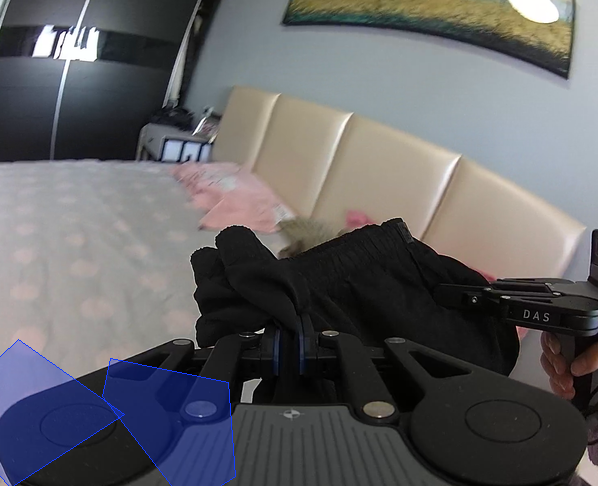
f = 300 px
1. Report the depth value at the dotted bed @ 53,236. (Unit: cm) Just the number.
65.2
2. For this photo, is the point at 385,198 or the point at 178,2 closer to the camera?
point at 385,198
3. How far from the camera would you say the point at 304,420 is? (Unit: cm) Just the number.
5.7
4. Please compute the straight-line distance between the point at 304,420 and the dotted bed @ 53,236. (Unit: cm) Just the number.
91.5
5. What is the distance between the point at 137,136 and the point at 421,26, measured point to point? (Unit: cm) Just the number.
212.7
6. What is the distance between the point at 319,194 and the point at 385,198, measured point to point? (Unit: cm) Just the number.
30.1
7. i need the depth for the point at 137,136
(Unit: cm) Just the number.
207.7
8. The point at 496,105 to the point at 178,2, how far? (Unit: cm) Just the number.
231.0
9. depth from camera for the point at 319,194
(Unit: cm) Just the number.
121.8
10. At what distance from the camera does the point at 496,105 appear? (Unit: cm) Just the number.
77.2
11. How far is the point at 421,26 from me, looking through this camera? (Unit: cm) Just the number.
88.5
